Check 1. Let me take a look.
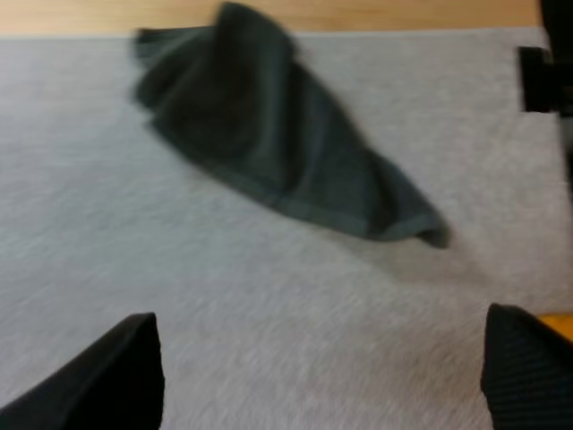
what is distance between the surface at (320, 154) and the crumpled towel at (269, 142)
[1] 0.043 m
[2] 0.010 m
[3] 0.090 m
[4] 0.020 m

1

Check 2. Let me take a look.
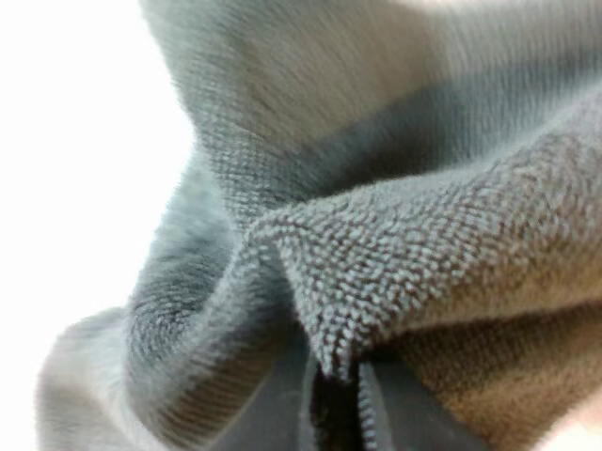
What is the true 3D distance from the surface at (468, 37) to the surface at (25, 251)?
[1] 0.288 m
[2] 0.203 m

2

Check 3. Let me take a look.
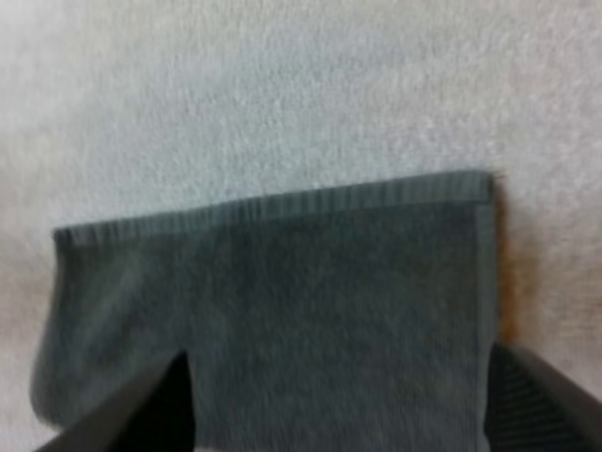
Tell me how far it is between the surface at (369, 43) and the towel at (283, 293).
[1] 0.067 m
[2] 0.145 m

2

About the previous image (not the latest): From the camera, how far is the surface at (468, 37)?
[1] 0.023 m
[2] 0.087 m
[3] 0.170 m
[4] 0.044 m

3

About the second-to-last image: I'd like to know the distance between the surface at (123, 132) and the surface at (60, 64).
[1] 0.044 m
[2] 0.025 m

1

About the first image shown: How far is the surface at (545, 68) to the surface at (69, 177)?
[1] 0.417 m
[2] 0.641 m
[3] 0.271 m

1

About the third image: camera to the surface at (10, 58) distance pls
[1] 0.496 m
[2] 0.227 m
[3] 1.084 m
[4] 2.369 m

1

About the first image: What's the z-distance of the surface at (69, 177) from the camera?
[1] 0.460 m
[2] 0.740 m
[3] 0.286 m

1

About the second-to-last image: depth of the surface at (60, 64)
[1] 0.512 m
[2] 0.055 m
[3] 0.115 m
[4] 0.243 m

4

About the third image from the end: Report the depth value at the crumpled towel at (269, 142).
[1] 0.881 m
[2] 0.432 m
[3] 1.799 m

2

